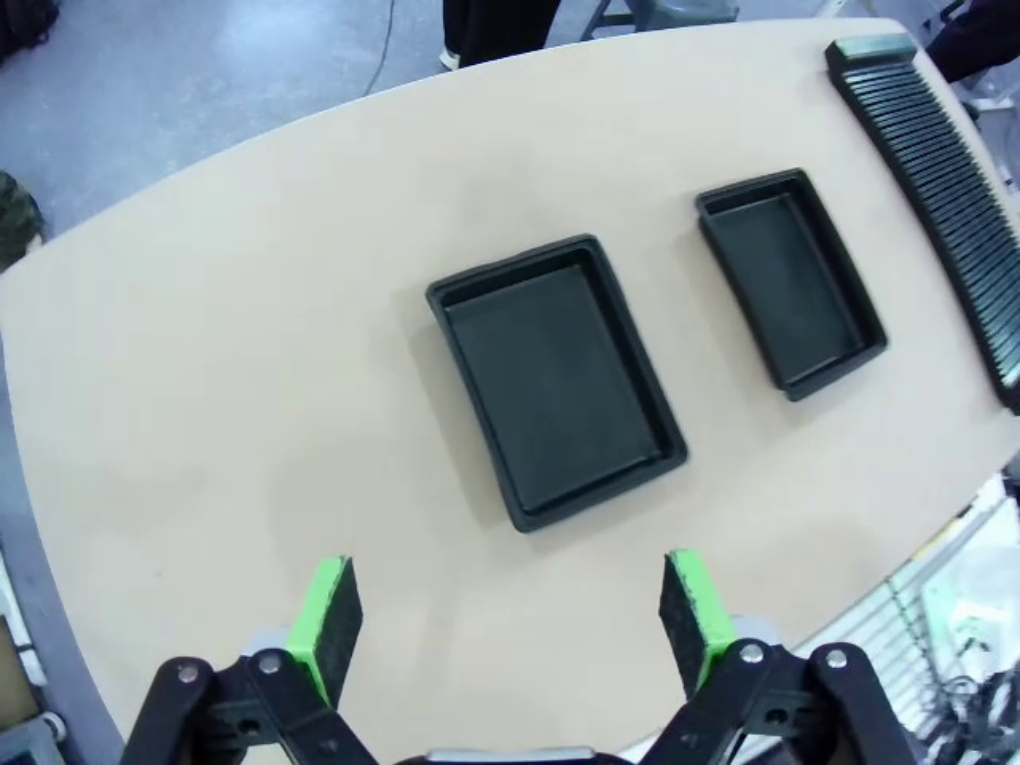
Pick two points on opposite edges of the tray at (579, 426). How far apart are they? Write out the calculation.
True span ≈ 18.7 cm
Edges: (513, 258), (604, 499)
Apparent span = √((604 - 513)² + (499 - 258)²) = 258 px
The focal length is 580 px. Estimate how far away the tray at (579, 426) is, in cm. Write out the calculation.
Depth = focal length · true span / apparent span = 580 · 18.7 / 258 = 42.0 cm
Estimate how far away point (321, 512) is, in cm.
39.8
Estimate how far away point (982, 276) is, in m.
0.49
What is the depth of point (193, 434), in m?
0.39
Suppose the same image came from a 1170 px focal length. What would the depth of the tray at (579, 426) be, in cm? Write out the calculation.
Depth = focal length · true span / apparent span = 1170 · 18.7 / 258 = 84.8 cm
